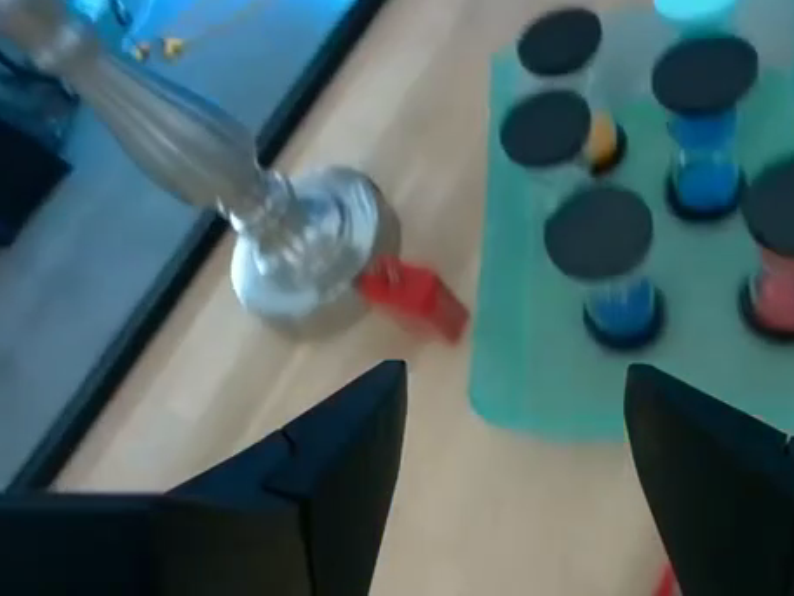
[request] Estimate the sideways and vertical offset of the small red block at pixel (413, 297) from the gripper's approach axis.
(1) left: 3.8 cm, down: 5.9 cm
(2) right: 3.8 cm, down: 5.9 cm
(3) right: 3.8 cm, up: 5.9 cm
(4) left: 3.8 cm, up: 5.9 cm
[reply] (1)
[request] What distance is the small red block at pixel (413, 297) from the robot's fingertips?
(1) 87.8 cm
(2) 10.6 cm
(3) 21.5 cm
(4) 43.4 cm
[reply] (3)
